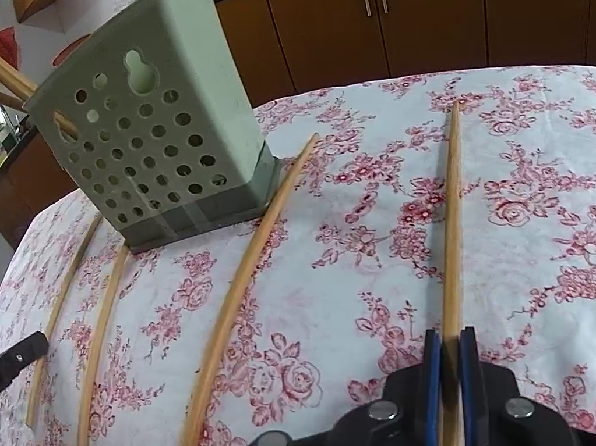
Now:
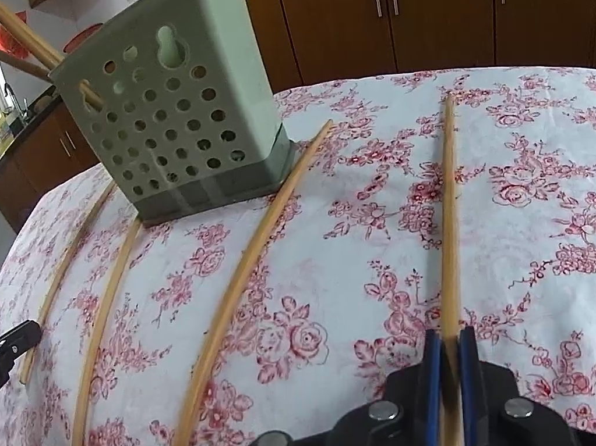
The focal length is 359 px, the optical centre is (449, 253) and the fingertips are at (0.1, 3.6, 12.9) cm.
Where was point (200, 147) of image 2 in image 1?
[179, 173]
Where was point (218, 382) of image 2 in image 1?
[213, 423]
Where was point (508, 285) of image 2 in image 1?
[507, 316]
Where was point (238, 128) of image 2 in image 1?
[217, 152]
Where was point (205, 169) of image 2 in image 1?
[187, 195]
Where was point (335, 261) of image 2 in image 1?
[324, 293]
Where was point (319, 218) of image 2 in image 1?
[306, 244]
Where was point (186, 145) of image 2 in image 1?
[165, 171]
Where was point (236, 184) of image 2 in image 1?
[220, 208]
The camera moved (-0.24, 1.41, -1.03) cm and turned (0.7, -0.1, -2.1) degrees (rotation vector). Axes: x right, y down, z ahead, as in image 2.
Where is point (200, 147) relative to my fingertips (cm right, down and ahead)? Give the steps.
In image 1: (179, 173)
Lens distortion: too large to triangulate
Depth ~ 16.7 cm
Right of the camera ~ -14.7 cm
Down from the camera ~ -6.3 cm
Offset = (right, down, depth) - fingertips = (-14.7, -6.3, 16.7) - (0.1, 3.6, 12.9) = (-14.8, -9.9, 3.8) cm
If I closed now, would that point be between the fingertips? no
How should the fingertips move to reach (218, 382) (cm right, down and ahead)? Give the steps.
In image 1: (213, 423)
Lens distortion: too large to triangulate
Depth ~ 12.3 cm
Right of the camera ~ -9.9 cm
Down from the camera ~ 5.5 cm
Offset = (right, down, depth) - fingertips = (-9.9, 5.5, 12.3) - (0.1, 3.6, 12.9) = (-10.0, 1.9, -0.6) cm
If I closed now, would that point be between the fingertips? no
